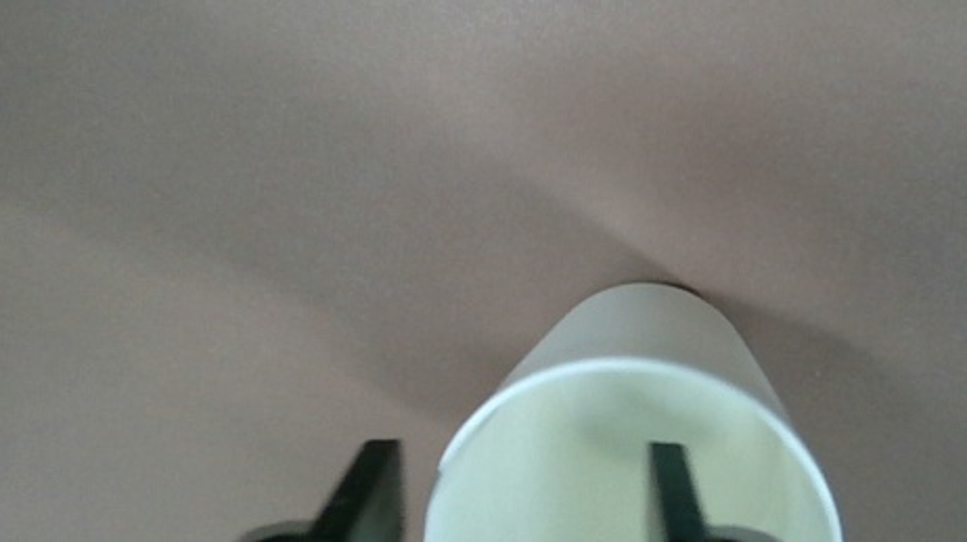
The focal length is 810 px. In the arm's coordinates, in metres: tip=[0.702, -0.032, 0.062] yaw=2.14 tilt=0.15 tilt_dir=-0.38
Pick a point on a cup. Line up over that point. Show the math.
Cup: pixel (628, 404)
Going straight down, the gripper lands at: (562, 387)
Offset right in the picture ≈ 0.019 m
Offset up in the picture ≈ -0.005 m
Picture right, in the arm's axes = (cos(yaw), sin(yaw)) = (cos(2.14), sin(2.14)) = (-0.539, 0.842)
Picture up, in the arm's axes = (-sin(yaw), cos(yaw)) = (-0.842, -0.539)
Move = offset right × picture right + offset up × picture up = 0.019 × (-0.539, 0.842) + (-0.005) × (-0.842, -0.539) = (-0.006, 0.019) m
New position = tip + move = (0.702, -0.032) + (-0.006, 0.019) = (0.696, -0.013) m
Distance to move = √((-0.006)² + 0.019²) = 0.01992 m
Lined up before moving (within 0.02 m)? 0.01992 < 0.02, so yes
